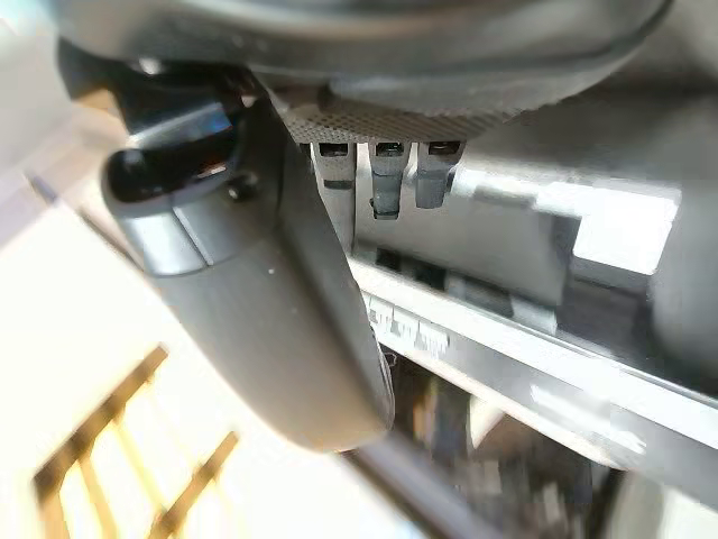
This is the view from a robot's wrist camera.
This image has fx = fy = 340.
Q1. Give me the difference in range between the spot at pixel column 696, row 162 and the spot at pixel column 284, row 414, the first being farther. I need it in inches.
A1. 4.2

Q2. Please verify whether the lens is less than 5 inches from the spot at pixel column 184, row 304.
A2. yes

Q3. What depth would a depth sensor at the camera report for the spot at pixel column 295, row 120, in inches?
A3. 3.0

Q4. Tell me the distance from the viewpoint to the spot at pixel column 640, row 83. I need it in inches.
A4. 7.4

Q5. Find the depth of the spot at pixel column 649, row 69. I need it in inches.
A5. 7.1

